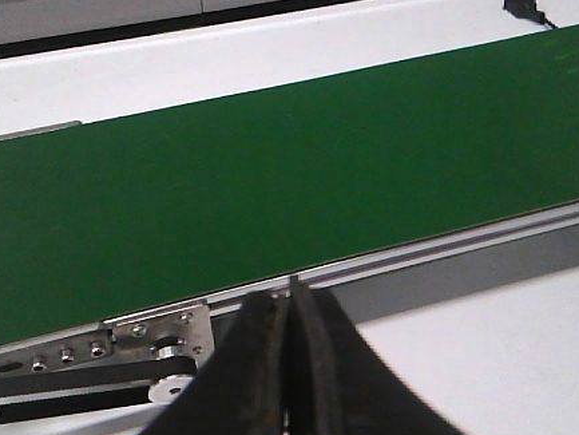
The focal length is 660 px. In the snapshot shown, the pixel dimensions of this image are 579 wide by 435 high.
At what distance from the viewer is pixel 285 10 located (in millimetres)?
635

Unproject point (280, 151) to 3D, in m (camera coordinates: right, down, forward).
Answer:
(-0.006, -0.041, 0.412)

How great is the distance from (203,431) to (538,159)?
1.224 feet

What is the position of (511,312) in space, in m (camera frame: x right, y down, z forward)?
(0.139, 0.059, 0.419)

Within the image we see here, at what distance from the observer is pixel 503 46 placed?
0.47m

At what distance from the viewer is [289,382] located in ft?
0.35

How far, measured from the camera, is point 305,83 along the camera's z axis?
17.85 inches

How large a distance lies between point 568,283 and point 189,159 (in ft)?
0.84

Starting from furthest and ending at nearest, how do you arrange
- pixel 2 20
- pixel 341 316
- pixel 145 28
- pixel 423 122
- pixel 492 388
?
pixel 145 28 → pixel 2 20 → pixel 423 122 → pixel 492 388 → pixel 341 316

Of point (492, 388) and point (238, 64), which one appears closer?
point (492, 388)

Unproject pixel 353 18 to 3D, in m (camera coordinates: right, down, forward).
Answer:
(0.061, -0.191, 0.624)

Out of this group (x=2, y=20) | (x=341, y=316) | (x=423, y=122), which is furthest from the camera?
(x=2, y=20)

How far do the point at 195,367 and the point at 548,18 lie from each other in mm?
478

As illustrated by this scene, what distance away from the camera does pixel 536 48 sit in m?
0.47

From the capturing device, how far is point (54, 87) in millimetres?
561

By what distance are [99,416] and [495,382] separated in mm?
228

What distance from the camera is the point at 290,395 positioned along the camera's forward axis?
0.356ft

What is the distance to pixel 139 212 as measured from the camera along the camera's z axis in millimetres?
383

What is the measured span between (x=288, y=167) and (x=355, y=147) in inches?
1.78

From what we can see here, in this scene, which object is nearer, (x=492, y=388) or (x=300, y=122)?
(x=492, y=388)

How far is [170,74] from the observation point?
22.54 inches

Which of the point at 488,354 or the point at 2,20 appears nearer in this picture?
the point at 488,354
